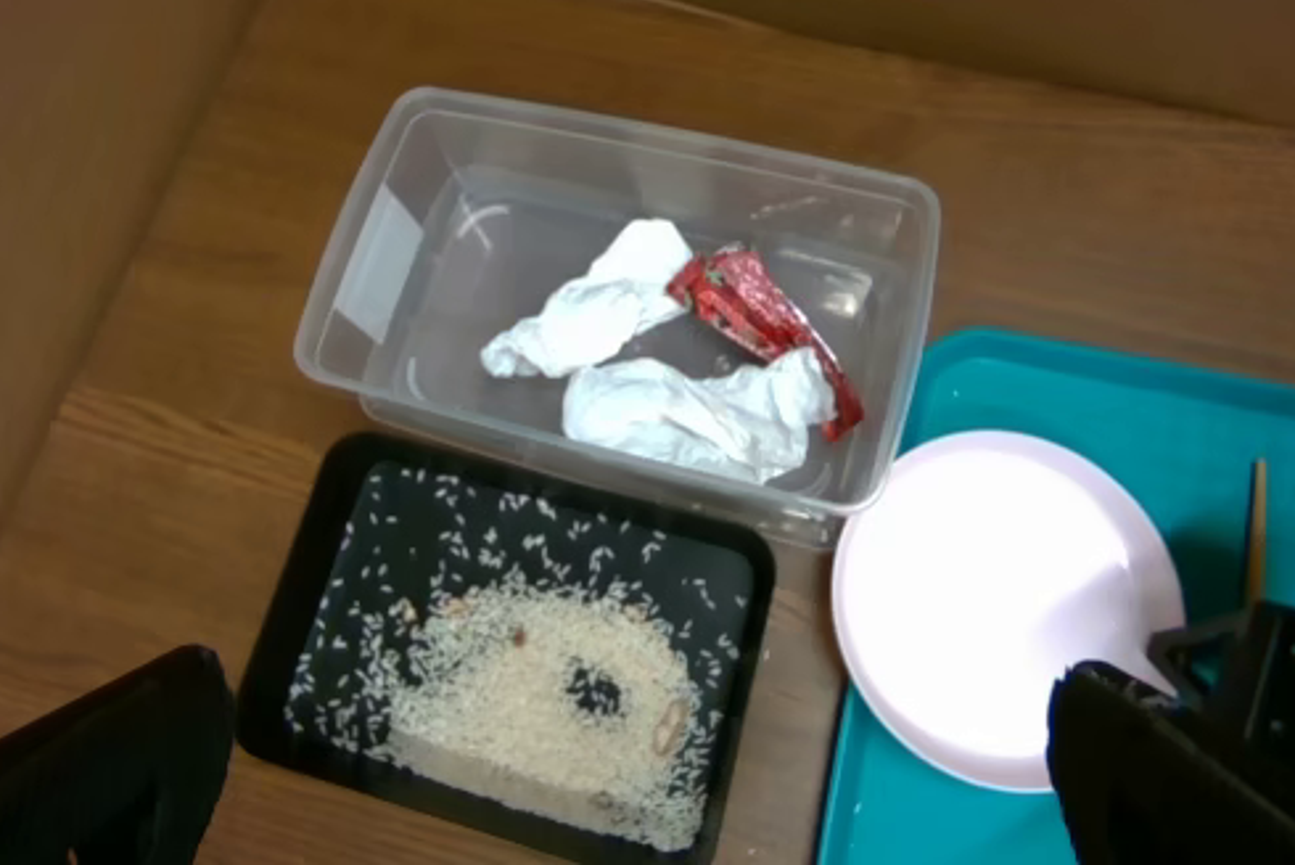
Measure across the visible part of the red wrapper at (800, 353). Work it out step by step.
True size ≈ 13.4 cm
Opposite edges: (695, 257), (863, 411)
Apparent size = sqrt((863 - 695)^2 + (411 - 257)^2) = 228 px
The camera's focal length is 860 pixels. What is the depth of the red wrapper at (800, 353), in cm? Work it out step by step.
Distance = focal length * true size / apparent size = 860 * 13.4 / 228 = 50.5 cm
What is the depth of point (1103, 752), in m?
0.085
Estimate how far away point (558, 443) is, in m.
0.427
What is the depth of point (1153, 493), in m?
0.494
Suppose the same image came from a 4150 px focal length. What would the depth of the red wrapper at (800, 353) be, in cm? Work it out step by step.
Distance = focal length * true size / apparent size = 4150 * 13.4 / 228 = 243.9 cm
